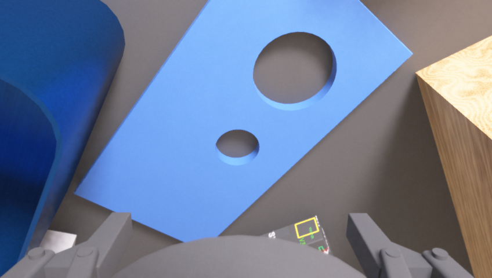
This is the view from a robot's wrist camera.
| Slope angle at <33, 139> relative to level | 0 deg |
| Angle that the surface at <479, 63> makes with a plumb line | 0 deg |
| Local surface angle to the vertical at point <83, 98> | 0 deg |
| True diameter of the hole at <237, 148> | 3.0 centimetres |
